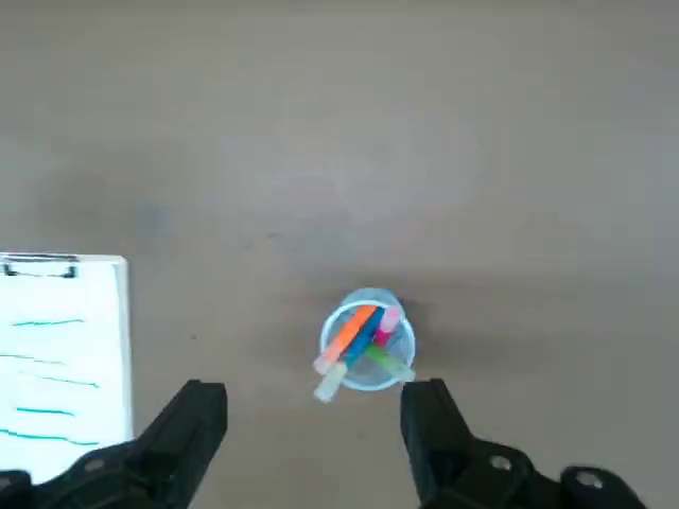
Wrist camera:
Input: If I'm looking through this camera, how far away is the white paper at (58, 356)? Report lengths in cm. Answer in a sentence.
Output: It's about 52.3 cm away.
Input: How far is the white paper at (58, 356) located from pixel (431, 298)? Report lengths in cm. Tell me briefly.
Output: Somewhere around 47.7 cm.
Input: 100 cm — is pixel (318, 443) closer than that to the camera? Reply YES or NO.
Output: YES
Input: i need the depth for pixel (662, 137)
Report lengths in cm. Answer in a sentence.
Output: The camera is 43.9 cm from pixel (662, 137).
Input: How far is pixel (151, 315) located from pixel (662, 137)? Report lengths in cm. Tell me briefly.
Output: Around 62.1 cm.
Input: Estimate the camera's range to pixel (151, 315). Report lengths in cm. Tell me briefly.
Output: Depth: 50.9 cm.
